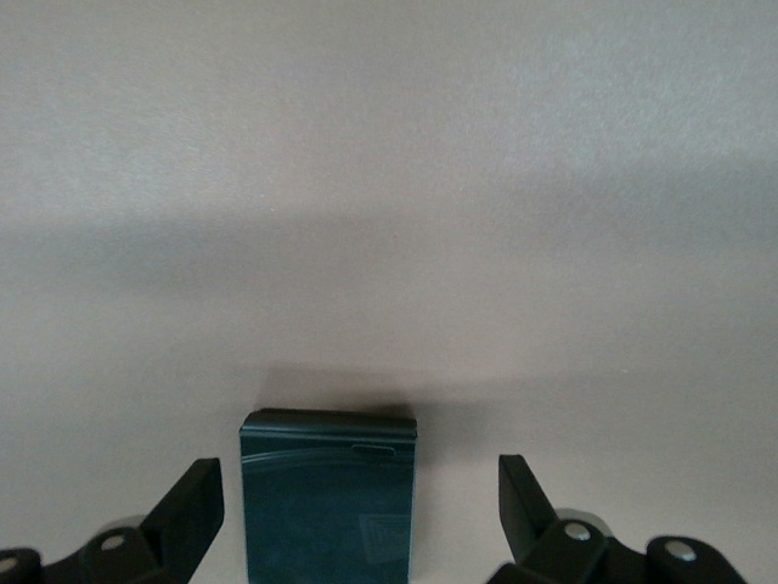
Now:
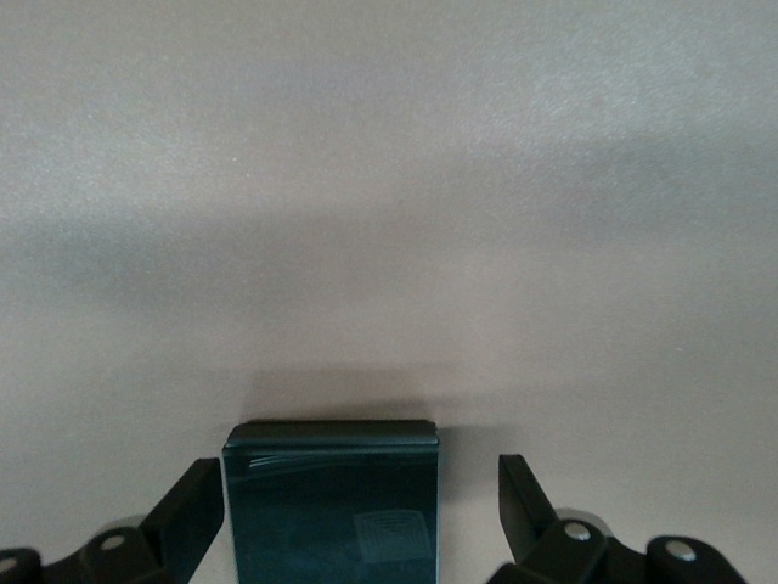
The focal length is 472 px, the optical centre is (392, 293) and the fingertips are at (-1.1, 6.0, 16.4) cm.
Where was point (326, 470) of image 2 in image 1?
[326, 456]
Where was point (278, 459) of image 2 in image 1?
[286, 447]
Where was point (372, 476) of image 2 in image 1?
[364, 464]
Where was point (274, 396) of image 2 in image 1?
[283, 386]
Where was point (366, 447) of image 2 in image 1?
[360, 437]
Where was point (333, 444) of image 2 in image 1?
[332, 433]
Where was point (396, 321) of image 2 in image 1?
[389, 320]
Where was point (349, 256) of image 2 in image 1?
[350, 260]
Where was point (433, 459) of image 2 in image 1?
[416, 448]
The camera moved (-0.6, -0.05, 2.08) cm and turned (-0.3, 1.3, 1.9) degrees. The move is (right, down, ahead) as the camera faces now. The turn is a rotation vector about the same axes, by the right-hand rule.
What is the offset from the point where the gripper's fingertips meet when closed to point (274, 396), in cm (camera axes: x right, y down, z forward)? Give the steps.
Match in image 1: (283, 386)
Lens distortion: small, but the shift is too small to rely on once the turn is undone
Estimated depth ≈ 16.3 cm
Right of the camera = (x - centre x) · depth / focal length = (274 - 392) · 16.3 / 472 = -4.1 cm
Down from the camera = (y - centre y) · depth / focal length = (396 - 293) · 16.3 / 472 = 3.6 cm
From the fingertips = (right, down, depth) - fingertips = (-4.1, 3.6, 16.3) - (-1.1, 6.0, 16.4) = (-3.0, -2.4, -0.1) cm
Would closing now pinch that exact spot? no
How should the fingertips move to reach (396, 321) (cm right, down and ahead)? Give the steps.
Match in image 1: (389, 320)
Lens distortion: small
Corrected for the turn = (389, 320) rotated by (0.3, -1.3, -1.9) degrees = (379, 318)
Parallax in x = 379 - 396 = -17 px
Pixels from centre = 379 - 392 = -13 px
Depth = (focal length · move right - pixels from centre · move ahead) / parallax = (472 · (-0.6) - (-13) · 2.08) / (-17) = (-283.2 - (-27.04)) / (-17) = -256.16 / (-17) = 15.1 cm
Right of the camera = (x - centre x) · depth / focal length = (396 - 392) · 15.1 / 472 = 0.1 cm
Down from the camera = (y - centre y) · depth / focal length = (321 - 293) · 15.1 / 472 = 0.9 cm
From the fingertips = (right, down, depth) - fingertips = (0.1, 0.9, 15.1) - (-1.1, 6.0, 16.4) = (1.2, -5.1, -1.3) cm
Would closing now pinch that exact spot? no
